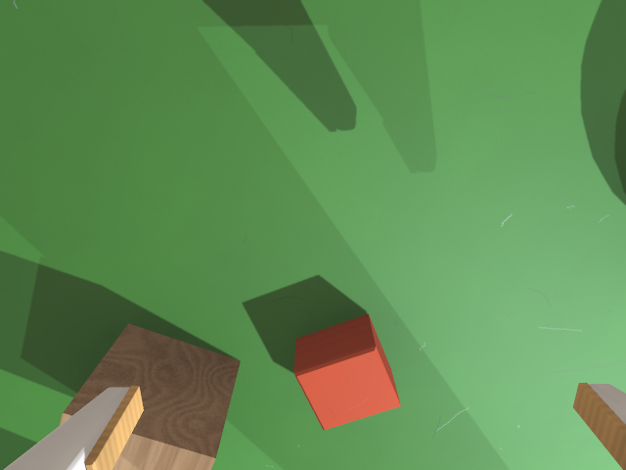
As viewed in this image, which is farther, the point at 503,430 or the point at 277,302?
the point at 503,430

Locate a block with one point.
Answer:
(345, 373)

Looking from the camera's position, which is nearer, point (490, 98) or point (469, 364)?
point (490, 98)

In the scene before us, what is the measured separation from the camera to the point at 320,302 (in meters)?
0.173

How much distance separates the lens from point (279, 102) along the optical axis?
0.145 metres

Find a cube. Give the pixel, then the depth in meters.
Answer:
[170,399], 0.151 meters

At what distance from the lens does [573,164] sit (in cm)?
15.3

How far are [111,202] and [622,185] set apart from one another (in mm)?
190

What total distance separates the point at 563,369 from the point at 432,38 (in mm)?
151

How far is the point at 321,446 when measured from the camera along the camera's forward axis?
202 millimetres

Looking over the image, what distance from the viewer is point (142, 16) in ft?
0.445

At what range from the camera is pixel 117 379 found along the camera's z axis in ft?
0.492

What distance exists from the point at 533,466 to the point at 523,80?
181 mm

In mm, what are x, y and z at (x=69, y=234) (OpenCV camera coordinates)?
(-94, 0, 163)

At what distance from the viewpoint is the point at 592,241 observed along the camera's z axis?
0.164 m

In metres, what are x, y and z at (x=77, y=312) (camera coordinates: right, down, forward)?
(-0.098, 0.032, 0.175)

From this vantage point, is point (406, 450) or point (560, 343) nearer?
point (560, 343)

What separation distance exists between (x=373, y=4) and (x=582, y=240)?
11.8cm

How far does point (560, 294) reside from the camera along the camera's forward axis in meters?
0.172
